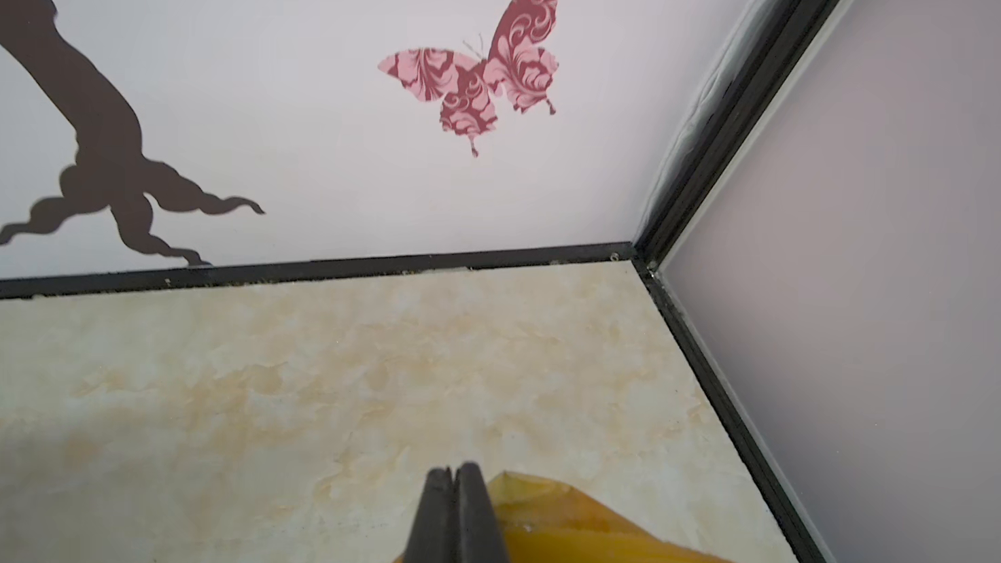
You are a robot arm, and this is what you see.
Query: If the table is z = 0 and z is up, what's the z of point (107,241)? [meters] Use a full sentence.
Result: Measured up from the table, point (107,241) is at 0.017 m.
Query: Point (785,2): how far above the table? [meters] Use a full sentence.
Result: Relative to the table, the height of point (785,2) is 0.285 m.
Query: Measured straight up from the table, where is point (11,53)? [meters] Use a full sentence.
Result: Measured up from the table, point (11,53) is at 0.198 m.
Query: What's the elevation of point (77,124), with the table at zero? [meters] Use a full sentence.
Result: Relative to the table, the height of point (77,124) is 0.140 m.
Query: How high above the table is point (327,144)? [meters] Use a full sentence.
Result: Relative to the table, the height of point (327,144) is 0.120 m.
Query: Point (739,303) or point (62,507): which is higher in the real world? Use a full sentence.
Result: Of point (739,303) and point (62,507), point (739,303) is higher.
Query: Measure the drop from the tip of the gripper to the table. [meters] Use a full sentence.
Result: The tool tip's height over the table is 0.297 m.
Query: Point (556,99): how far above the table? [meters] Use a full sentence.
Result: Point (556,99) is 0.172 m above the table.
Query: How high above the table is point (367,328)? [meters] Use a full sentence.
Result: Relative to the table, the height of point (367,328) is 0.000 m.
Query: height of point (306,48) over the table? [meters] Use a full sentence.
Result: Relative to the table, the height of point (306,48) is 0.211 m.
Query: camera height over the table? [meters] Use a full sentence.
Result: The camera is 0.398 m above the table.
